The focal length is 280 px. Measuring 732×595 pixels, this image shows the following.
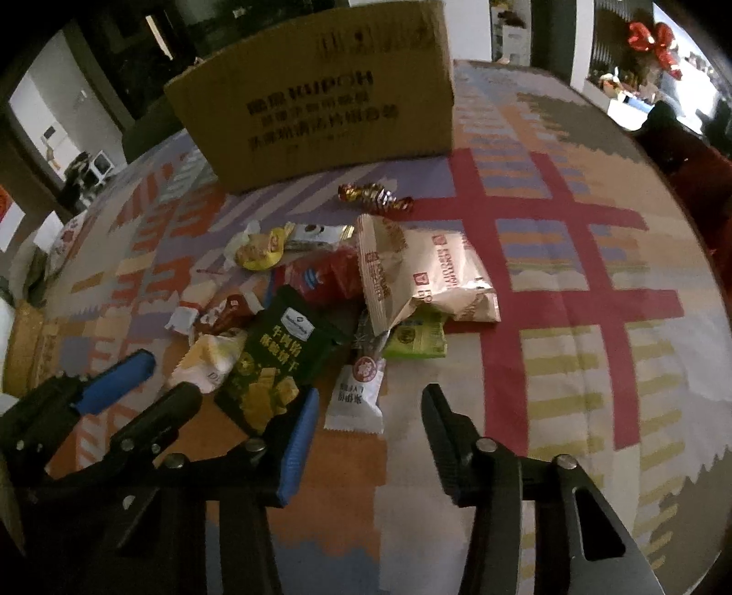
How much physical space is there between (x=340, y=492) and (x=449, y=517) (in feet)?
0.197

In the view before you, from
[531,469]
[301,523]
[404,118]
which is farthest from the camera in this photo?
[404,118]

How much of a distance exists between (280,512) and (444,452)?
0.113 metres

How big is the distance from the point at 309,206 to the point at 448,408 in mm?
198

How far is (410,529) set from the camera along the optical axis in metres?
0.115

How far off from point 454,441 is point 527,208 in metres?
0.190

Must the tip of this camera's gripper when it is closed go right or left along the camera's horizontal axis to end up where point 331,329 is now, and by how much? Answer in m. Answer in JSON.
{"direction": "left", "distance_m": 0.021}

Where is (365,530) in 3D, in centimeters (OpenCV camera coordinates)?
(-0.2, 11.5, 11.9)

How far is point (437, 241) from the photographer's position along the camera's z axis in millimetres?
130

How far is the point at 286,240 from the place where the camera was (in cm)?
20.1

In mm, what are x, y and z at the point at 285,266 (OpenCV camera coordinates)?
(-61, -35, 195)

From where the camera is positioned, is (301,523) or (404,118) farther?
(404,118)

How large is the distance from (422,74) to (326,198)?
13.3cm

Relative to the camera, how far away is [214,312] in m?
0.174

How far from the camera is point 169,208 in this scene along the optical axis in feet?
0.978

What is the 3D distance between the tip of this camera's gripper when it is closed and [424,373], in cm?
3.6

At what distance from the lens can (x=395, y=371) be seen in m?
0.154

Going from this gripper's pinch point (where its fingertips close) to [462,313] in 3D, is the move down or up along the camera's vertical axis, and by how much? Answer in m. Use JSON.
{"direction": "up", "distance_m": 0.037}

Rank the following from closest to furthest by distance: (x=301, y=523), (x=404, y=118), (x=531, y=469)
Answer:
(x=531, y=469), (x=301, y=523), (x=404, y=118)

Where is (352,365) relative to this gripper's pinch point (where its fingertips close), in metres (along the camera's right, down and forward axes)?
(-0.010, -0.010, 0.016)

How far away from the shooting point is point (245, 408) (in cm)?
14.7

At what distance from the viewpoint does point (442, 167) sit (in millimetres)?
220

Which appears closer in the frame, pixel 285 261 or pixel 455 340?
pixel 455 340

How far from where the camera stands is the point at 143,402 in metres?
0.177

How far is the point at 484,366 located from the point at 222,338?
0.151m

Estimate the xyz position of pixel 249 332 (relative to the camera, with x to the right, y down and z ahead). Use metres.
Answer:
(-0.070, 0.010, 0.154)

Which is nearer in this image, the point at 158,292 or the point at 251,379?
the point at 251,379
